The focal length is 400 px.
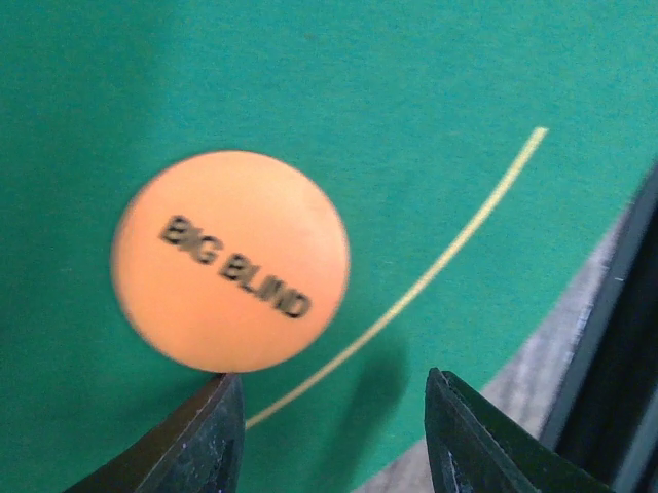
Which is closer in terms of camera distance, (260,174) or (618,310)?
(260,174)

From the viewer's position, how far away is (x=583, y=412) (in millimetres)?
129

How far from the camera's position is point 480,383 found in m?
0.11

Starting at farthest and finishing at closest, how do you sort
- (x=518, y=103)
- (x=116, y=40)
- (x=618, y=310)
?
(x=618, y=310), (x=518, y=103), (x=116, y=40)

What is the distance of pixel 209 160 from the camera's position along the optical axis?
0.08 metres

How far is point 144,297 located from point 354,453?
0.225 ft

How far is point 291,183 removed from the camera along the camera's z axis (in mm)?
86

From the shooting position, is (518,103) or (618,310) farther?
(618,310)

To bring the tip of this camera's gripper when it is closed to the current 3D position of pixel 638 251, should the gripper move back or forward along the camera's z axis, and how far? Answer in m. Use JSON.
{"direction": "forward", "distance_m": 0.027}

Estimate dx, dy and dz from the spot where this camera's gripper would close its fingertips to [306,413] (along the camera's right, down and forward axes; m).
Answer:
(-0.007, 0.007, 0.008)

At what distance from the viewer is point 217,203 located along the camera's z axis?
0.08 m

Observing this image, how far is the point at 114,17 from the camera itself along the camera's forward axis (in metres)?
0.07

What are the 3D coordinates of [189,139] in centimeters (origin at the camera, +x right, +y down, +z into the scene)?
(-3.0, -2.3, 8.3)

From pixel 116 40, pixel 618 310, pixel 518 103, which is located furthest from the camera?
pixel 618 310

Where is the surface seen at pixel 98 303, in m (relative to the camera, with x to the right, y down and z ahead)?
(-0.050, 0.011, 0.086)

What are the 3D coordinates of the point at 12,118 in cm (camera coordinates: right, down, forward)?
(-6.0, -2.5, 7.5)

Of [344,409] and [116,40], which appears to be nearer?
[116,40]

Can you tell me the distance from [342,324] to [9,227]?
0.240 ft

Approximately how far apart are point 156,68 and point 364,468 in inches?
4.35

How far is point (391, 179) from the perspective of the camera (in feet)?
0.31

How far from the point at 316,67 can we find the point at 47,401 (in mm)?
93

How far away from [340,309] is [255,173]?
0.126 ft

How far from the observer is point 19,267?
81 mm

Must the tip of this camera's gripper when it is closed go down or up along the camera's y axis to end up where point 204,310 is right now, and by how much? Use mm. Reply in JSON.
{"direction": "up", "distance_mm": 22}

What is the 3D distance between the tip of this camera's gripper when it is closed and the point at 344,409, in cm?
1.2

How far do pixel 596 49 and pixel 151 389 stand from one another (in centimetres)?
13.5

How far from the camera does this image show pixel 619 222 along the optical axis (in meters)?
0.12
